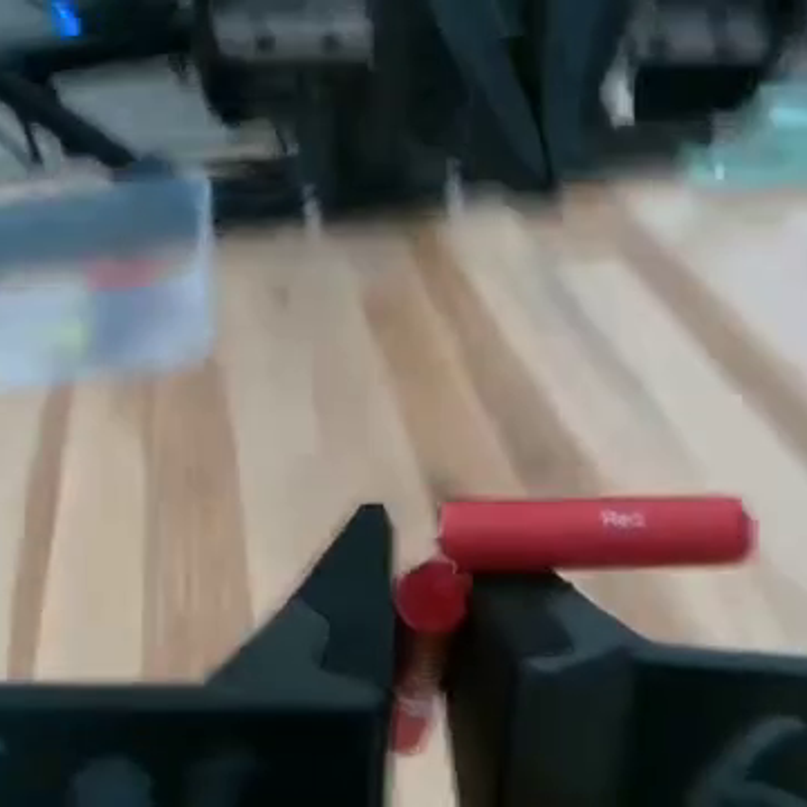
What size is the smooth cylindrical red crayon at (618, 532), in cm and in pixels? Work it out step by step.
True size ≈ 3.4 cm
Endpoints: (438, 536), (756, 529)
Apparent size = √((756 − 438)² + (536 − 529)²) = 318 px
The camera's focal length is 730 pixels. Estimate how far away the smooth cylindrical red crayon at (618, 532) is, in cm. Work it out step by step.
Distance = focal length × true size ÷ apparent size = 730 × 3.4 ÷ 318 = 7.8 cm
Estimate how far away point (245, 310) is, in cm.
47.2
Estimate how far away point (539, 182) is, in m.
0.179
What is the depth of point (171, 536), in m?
0.340
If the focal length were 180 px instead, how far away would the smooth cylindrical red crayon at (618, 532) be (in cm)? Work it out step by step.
Distance = focal length × true size ÷ apparent size = 180 × 3.4 ÷ 318 = 1.9 cm
